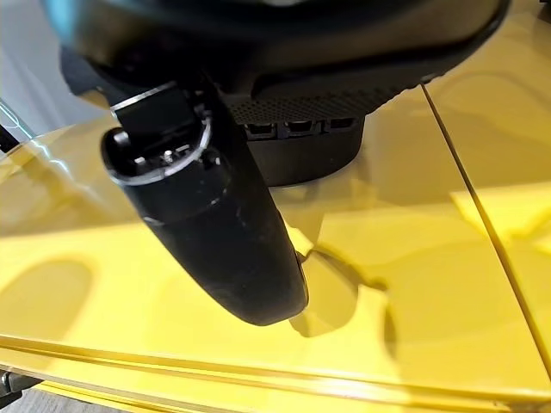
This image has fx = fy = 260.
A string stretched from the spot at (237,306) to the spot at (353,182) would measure 13.2 centimetres.
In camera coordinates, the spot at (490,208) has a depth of 13.6 centimetres.
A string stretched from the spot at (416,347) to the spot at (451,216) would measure 7.4 centimetres.
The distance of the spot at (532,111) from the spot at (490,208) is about 9.9 centimetres.
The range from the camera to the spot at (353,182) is 17.6 centimetres.
